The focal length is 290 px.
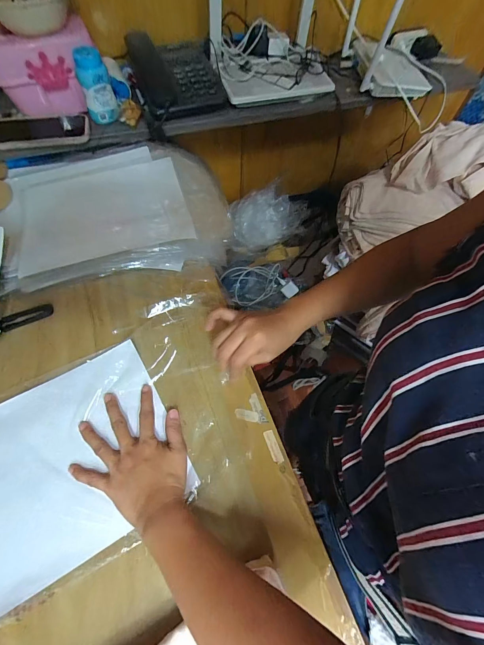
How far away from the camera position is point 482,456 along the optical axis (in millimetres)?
152

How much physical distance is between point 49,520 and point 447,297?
41.4 centimetres

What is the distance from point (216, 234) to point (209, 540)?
15.11 inches

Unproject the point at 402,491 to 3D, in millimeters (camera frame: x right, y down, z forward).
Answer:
(107, 113, 195)

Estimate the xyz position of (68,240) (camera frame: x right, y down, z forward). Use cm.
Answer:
(-26.8, -12.7, 45.0)

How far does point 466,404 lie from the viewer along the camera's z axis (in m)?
0.167

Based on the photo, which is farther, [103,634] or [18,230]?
[18,230]

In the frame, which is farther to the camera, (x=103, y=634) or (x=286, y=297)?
(x=286, y=297)

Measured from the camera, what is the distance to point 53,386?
369 mm

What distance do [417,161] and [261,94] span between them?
0.359m

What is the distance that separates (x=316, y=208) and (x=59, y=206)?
0.792 m

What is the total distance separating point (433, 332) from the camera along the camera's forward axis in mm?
190

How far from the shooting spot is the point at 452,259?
0.211 m

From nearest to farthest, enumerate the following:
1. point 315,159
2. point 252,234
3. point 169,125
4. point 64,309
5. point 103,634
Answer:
1. point 103,634
2. point 64,309
3. point 169,125
4. point 252,234
5. point 315,159

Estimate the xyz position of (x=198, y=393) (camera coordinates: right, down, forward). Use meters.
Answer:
(-0.055, 0.089, 0.368)

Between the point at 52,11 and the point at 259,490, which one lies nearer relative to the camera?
the point at 259,490

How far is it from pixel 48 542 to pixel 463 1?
1.296 meters

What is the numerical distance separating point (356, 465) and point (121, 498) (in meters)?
0.237

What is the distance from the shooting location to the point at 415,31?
2.287 ft

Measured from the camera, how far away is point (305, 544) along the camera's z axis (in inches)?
11.81

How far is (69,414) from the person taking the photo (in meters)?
0.356

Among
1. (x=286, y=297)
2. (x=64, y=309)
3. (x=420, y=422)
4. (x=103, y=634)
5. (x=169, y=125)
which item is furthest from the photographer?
(x=286, y=297)

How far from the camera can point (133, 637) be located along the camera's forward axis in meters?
0.262
